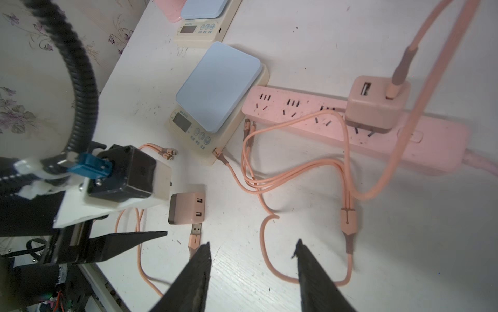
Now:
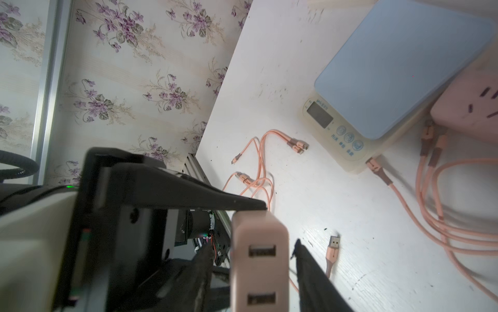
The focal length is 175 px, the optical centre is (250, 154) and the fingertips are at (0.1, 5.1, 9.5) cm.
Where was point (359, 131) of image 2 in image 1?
[204, 128]
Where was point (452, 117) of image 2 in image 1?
[250, 112]
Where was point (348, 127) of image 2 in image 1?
[201, 128]
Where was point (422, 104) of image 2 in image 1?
[237, 107]
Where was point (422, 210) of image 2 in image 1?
[244, 177]
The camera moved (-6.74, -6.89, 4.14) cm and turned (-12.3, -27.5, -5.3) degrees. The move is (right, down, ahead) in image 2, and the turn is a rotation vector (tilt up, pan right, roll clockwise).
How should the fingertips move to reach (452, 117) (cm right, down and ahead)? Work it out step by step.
Same point in image 1: (250, 112)
Lens distortion: small
Corrected for the turn = (250, 112) rotated by (12.3, 27.5, 5.3) degrees = (353, 64)
Disparity in x = 353 - 452 = -99 px
Pixels from centre = 353 - 250 = 103 px
Depth = (focal length * move right - pixels from centre * move ahead) / disparity = (175 * (-6.74) - 103 * 4.14) / (-99) = (-1179.5 - 426.42) / (-99) = -1605.92 / (-99) = 16.2 cm
Right of the camera ~ 18.8 cm
Down from the camera ~ -3.2 cm
From the fingertips = (right, down, depth) - fingertips = (18.8, -3.2, 16.2) - (0.1, 5.1, 9.5) = (18.7, -8.3, 6.7) cm
Between the fingers? no
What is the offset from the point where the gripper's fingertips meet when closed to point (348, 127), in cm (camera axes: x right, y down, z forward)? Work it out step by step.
Same point in image 1: (201, 128)
Lens distortion: small
Corrected for the turn = (201, 128) rotated by (12.3, 27.5, 5.3) degrees = (291, 87)
Disparity in x = 291 - 348 = -57 px
Pixels from centre = 291 - 250 = 41 px
Depth = (focal length * move right - pixels from centre * move ahead) / disparity = (175 * (-6.74) - 41 * 4.14) / (-57) = (-1179.5 - 169.74) / (-57) = -1349.24 / (-57) = 23.7 cm
Right of the camera ~ 13.3 cm
Down from the camera ~ -3.4 cm
From the fingertips = (right, down, depth) - fingertips = (13.3, -3.4, 23.7) - (0.1, 5.1, 9.5) = (13.2, -8.5, 14.2) cm
Between the fingers? no
